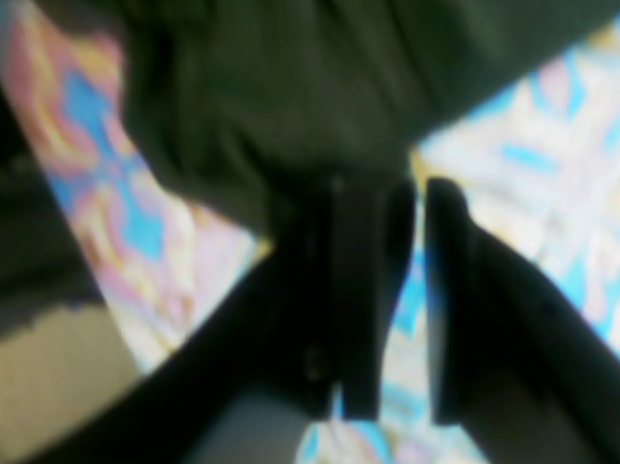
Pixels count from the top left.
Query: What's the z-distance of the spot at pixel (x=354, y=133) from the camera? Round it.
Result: Approximately 0.14 m.
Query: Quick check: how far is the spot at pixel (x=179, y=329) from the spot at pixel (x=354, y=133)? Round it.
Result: Just about 0.09 m.
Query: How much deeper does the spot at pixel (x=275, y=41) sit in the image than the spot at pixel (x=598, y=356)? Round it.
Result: By about 0.07 m.
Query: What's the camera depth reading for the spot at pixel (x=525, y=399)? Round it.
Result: The depth is 0.07 m.
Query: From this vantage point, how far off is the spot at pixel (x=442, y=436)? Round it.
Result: Its depth is about 0.18 m.
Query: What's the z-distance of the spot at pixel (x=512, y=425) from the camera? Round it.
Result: The depth is 0.08 m.
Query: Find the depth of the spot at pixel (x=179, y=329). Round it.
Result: Depth: 0.19 m.
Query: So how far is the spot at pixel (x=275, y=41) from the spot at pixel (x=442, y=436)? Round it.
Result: About 0.13 m.
